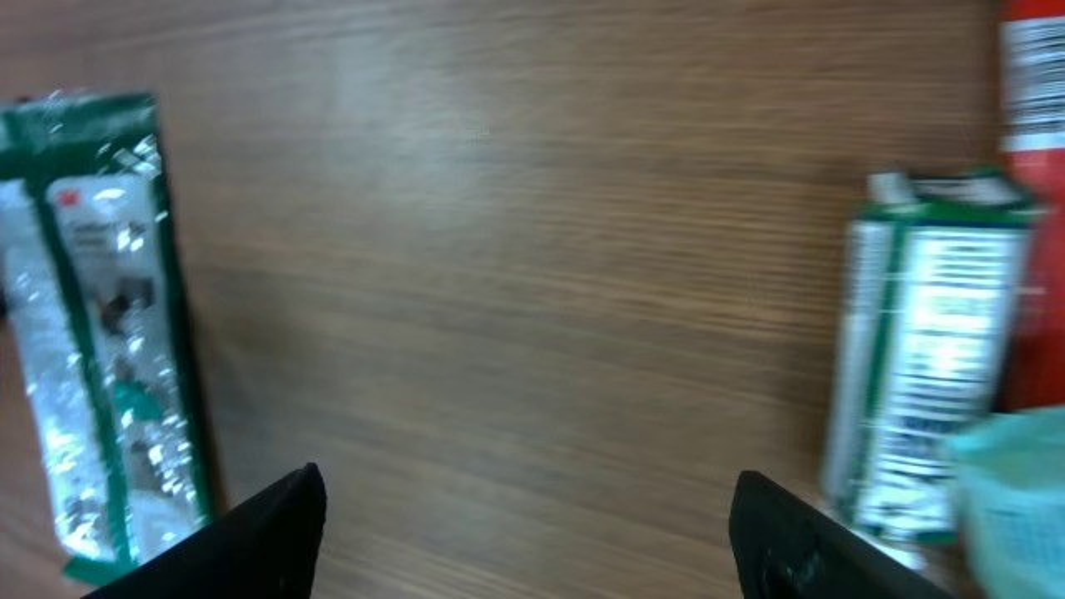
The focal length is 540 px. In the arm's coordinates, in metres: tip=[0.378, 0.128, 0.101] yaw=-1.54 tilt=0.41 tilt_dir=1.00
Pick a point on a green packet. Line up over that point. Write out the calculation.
Green packet: at (94, 288)
Spot straight below the gripper: (631, 338)
Error right in the image: about -0.286 m
Error up in the image: about 0.000 m
Image right, in the arm's axes = (cos(yaw), sin(yaw)) = (cos(-1.54), sin(-1.54)) = (0.031, -1.000)
Image up, in the arm's axes = (-sin(yaw), cos(yaw)) = (1.000, 0.031)
Move = error right * image right + error up * image up = -0.286 * (0.031, -1.000) + 0.000 * (1.000, 0.031) = (-0.009, 0.286) m
Target = tip + move = (0.378, 0.128) + (-0.009, 0.286) = (0.369, 0.414) m
Distance to move = sqrt((-0.009)^2 + 0.286^2) = 0.286 m
Lined up to begin with (within 0.02 m)? 0.286 >= 0.02, so no
